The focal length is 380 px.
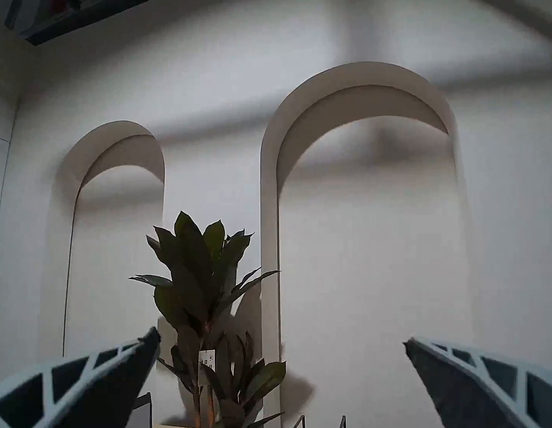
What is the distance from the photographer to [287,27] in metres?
1.745

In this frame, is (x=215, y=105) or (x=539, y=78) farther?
(x=215, y=105)

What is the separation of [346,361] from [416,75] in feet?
3.887

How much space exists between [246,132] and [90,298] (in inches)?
48.82

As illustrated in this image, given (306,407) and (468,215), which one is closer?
(468,215)

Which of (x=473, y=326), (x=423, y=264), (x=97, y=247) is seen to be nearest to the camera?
(x=473, y=326)

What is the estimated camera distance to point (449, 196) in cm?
146.5

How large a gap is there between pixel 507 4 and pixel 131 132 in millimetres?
1906

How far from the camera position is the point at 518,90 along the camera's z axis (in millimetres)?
1303

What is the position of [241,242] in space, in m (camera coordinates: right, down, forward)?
(-0.128, 0.099, 1.361)

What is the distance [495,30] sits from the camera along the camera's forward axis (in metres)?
1.394

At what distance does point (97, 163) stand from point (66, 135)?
0.756 ft

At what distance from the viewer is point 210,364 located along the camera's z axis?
1324 mm

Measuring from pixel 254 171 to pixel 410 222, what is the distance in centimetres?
68.3

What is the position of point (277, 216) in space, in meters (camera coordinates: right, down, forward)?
(0.003, 0.006, 1.705)

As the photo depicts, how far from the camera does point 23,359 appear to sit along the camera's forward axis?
1814 mm

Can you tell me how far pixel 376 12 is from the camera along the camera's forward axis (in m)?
1.603

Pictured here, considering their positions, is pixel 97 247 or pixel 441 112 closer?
pixel 441 112

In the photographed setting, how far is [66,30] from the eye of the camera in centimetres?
243.0

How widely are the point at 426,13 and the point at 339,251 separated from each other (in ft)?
3.535

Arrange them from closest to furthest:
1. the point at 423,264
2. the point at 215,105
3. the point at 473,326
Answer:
the point at 473,326, the point at 423,264, the point at 215,105

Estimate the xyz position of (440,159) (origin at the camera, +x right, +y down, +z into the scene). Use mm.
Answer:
(678, -230, 1514)

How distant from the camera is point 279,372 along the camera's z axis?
1280 millimetres
